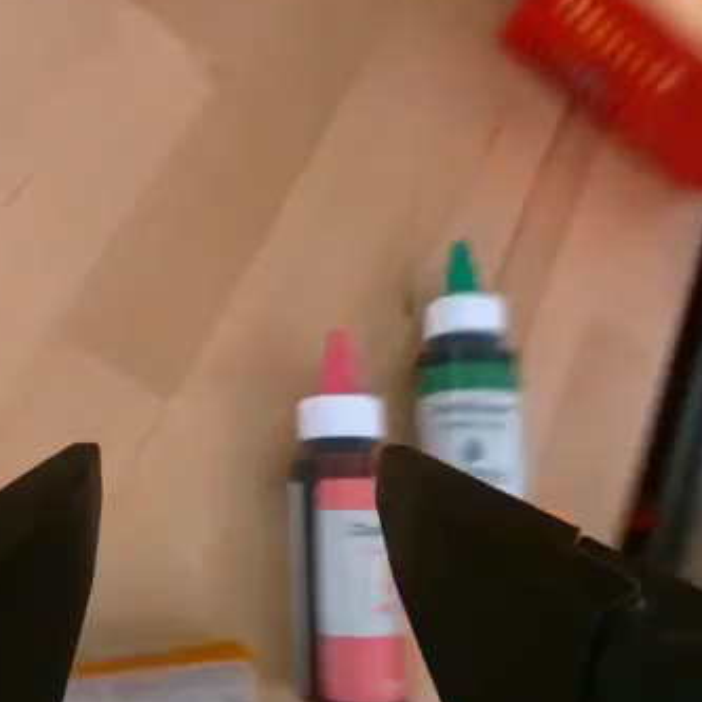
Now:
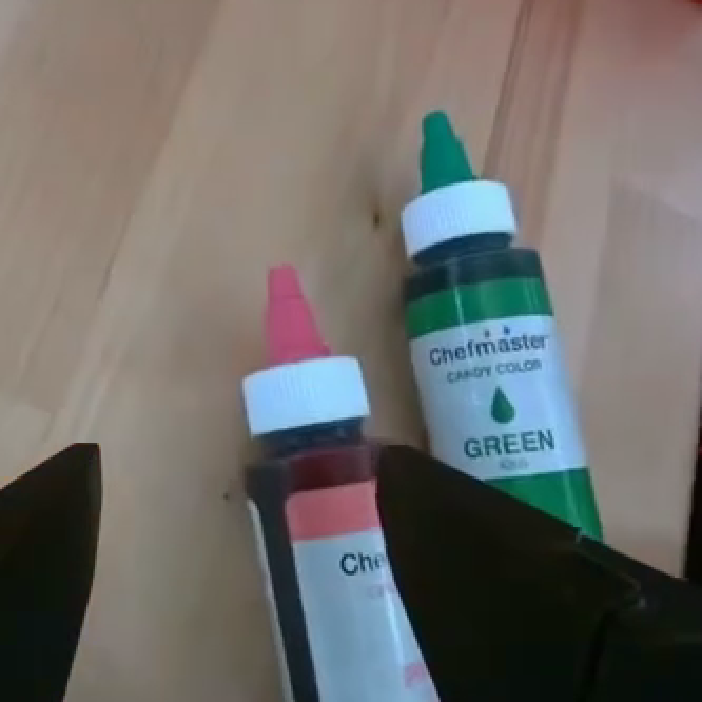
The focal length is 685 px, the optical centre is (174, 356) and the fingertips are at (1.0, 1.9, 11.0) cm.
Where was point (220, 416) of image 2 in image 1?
[277, 424]
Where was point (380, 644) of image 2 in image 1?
[369, 583]
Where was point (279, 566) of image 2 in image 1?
[308, 523]
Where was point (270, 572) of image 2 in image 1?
[303, 526]
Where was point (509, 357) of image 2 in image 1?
[485, 417]
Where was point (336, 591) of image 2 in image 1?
[343, 545]
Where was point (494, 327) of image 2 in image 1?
[478, 395]
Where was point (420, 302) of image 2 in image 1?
[427, 370]
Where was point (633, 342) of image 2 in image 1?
[587, 431]
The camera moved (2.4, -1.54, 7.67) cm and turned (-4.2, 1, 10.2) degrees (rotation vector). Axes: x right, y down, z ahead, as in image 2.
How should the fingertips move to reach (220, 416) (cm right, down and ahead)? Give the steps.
Same point in image 1: (277, 424)
Lens distortion: small
Corrected for the turn = (277, 424) rotated by (4.2, -1, -10.2) degrees = (270, 356)
Parallax in y = 356 - 416 = -60 px
Pixels from centre = 356 - 356 = 0 px
Depth = (focal length · move down - pixels from centre · move ahead) / parallax = (685 · (-1.54) - 0 · 7.67) / (-60) = (-1054.9 - 0) / (-60) = -1054.9 / (-60) = 17.6 cm
Right of the camera = (x - centre x) · depth / focal length = (220 - 174) · 17.6 / 685 = 1.2 cm
Down from the camera = (y - centre y) · depth / focal length = (416 - 356) · 17.6 / 685 = 1.5 cm
From the fingertips = (right, down, depth) - fingertips = (1.2, 1.5, 17.6) - (1.0, 1.9, 11.0) = (0.2, -0.4, 6.6) cm
Between the fingers? no
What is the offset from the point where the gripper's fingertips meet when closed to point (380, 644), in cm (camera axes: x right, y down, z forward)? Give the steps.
Same point in image 1: (369, 583)
Lens distortion: small
Corrected for the turn = (369, 583) rotated by (4.2, -1, -10.2) degrees = (384, 492)
Parallax in y = 492 - 644 = -152 px
Pixels from centre = 492 - 356 = 136 px
Depth = (focal length · move down - pixels from centre · move ahead) / parallax = (685 · (-1.54) - 136 · 7.67) / (-152) = (-1054.9 - 1043.12) / (-152) = -2098.02 / (-152) = 13.8 cm
Right of the camera = (x - centre x) · depth / focal length = (380 - 174) · 13.8 / 685 = 4.2 cm
Down from the camera = (y - centre y) · depth / focal length = (644 - 356) · 13.8 / 685 = 5.8 cm
From the fingertips = (right, down, depth) - fingertips = (4.2, 5.8, 13.8) - (1.0, 1.9, 11.0) = (3.2, 3.9, 2.8) cm
Between the fingers? no
